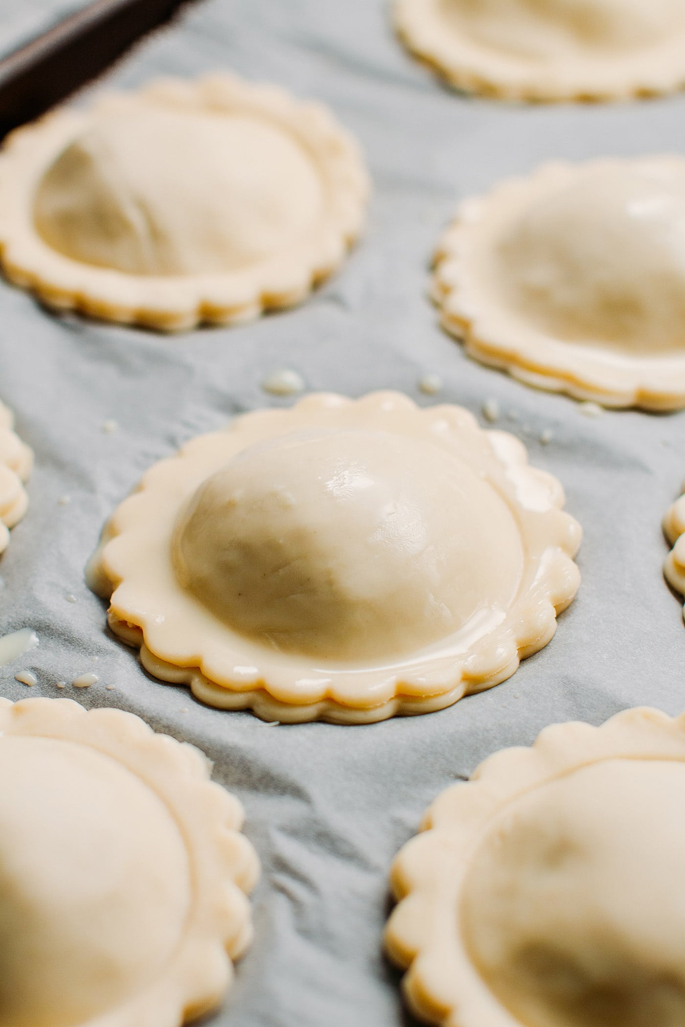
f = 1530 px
Query: Give me the depth of point <475, 539>.
Result: about 28.7 cm
Query: Which of point <437, 495> or point <196, 341> is the shorter distance from the camera?
Result: point <437, 495>
Query: Point <345, 544> — depth?
Result: about 27.8 cm
Query: Is the unbaked pastry round at pixel <339, 561> in excess of 50 cm from the lens? Reply YES or NO.
Result: NO
Query: how far between the unbaked pastry round at pixel <339, 561> and point <345, 544>
Result: about 0.3 cm
